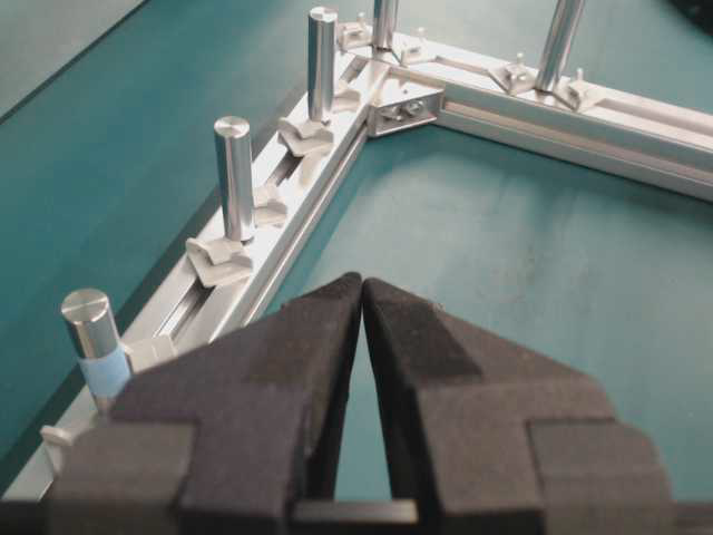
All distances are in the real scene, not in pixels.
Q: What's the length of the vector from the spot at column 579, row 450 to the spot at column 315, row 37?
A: 0.27 metres
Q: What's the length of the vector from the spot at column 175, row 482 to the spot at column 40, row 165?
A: 0.31 metres
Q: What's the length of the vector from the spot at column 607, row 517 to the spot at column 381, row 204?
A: 0.28 metres
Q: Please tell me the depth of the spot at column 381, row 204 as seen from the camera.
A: 0.34 metres
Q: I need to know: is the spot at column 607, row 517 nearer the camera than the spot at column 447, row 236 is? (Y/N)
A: Y
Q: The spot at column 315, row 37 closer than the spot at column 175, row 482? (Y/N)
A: N
